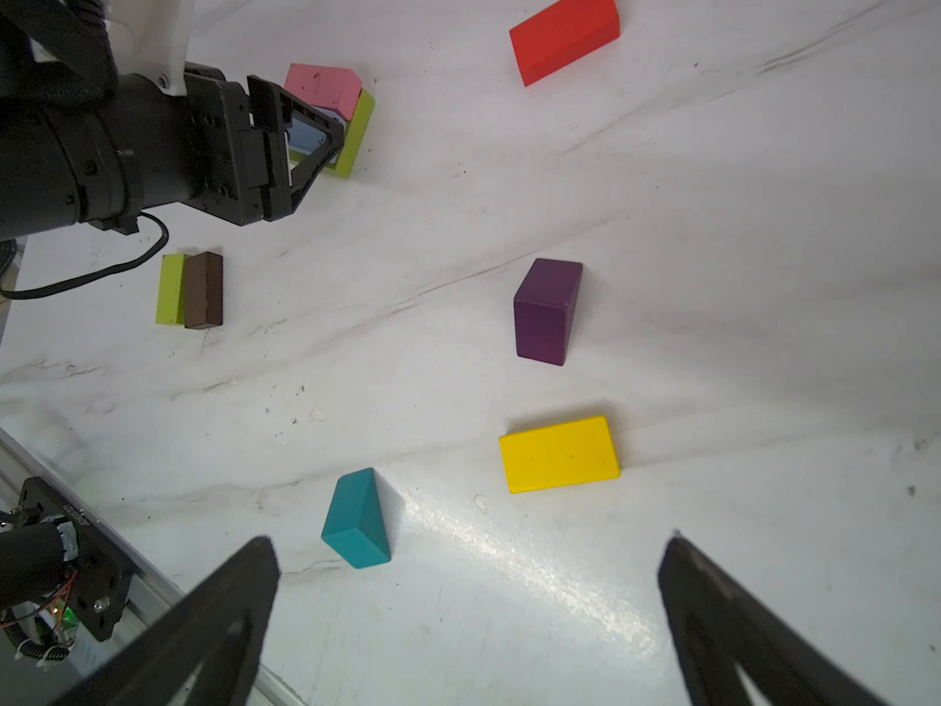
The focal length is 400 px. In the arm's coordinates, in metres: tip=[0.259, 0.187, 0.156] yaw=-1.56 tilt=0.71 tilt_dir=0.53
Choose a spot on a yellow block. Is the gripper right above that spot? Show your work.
Yellow block: at (567, 454)
Going straight down, the gripper lands at: (554, 465)
Error right in the image ~ 0.007 m
Error up in the image ~ 0.006 m
Image right, in the arm's axes = (cos(yaw), sin(yaw)) = (cos(-1.56), sin(-1.56)) = (0.011, -1.000)
Image up, in the arm's axes = (-sin(yaw), cos(yaw)) = (1.000, 0.011)
Move = error right * image right + error up * image up = 0.007 * (0.011, -1.000) + 0.006 * (1.000, 0.011) = (0.006, -0.007) m
Target = tip + move = (0.259, 0.187) + (0.006, -0.007) = (0.265, 0.180) m
Distance to move = sqrt(0.006**2 + (-0.007)**2) = 0.009 m
Lined up (within 0.02 m)? 0.009 < 0.02, so yes
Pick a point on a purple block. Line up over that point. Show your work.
Purple block: at (547, 292)
Going straight down, the gripper lands at: (554, 465)
Error right in the image ~ 0.000 m
Error up in the image ~ 0.087 m
Image right, in the arm's axes = (cos(yaw), sin(yaw)) = (cos(-1.56), sin(-1.56)) = (0.011, -1.000)
Image up, in the arm's axes = (-sin(yaw), cos(yaw)) = (1.000, 0.011)
Move = error right * image right + error up * image up = 0.000 * (0.011, -1.000) + 0.087 * (1.000, 0.011) = (0.087, 0.001) m
Target = tip + move = (0.259, 0.187) + (0.087, 0.001) = (0.346, 0.188) m
Distance to move = sqrt(0.087**2 + 0.001**2) = 0.087 m
Already lined up (within 0.02 m)? 0.087 >= 0.02, so no
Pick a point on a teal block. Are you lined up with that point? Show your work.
Teal block: at (356, 538)
Going straight down, the gripper lands at: (554, 465)
Error right in the image ~ -0.124 m
Error up in the image ~ -0.048 m
Image right, in the arm's axes = (cos(yaw), sin(yaw)) = (cos(-1.56), sin(-1.56)) = (0.011, -1.000)
Image up, in the arm's axes = (-sin(yaw), cos(yaw)) = (1.000, 0.011)
Move = error right * image right + error up * image up = -0.124 * (0.011, -1.000) + (-0.048) * (1.000, 0.011) = (-0.049, 0.123) m
Target = tip + move = (0.259, 0.187) + (-0.049, 0.123) = (0.210, 0.310) m
Distance to move = sqrt((-0.049)**2 + 0.123**2) = 0.132 m
Lined up (within 0.02 m)? 0.132 >= 0.02, so no
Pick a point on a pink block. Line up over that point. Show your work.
Pink block: at (328, 86)
Going straight down, the gripper lands at: (554, 465)
Error right in the image ~ -0.149 m
Error up in the image ~ 0.240 m
Image right, in the arm's axes = (cos(yaw), sin(yaw)) = (cos(-1.56), sin(-1.56)) = (0.011, -1.000)
Image up, in the arm's axes = (-sin(yaw), cos(yaw)) = (1.000, 0.011)
Move = error right * image right + error up * image up = -0.149 * (0.011, -1.000) + 0.240 * (1.000, 0.011) = (0.238, 0.152) m
Target = tip + move = (0.259, 0.187) + (0.238, 0.152) = (0.497, 0.339) m
Distance to move = sqrt(0.238**2 + 0.152**2) = 0.282 m
Already lined up (within 0.02 m)? 0.282 >= 0.02, so no
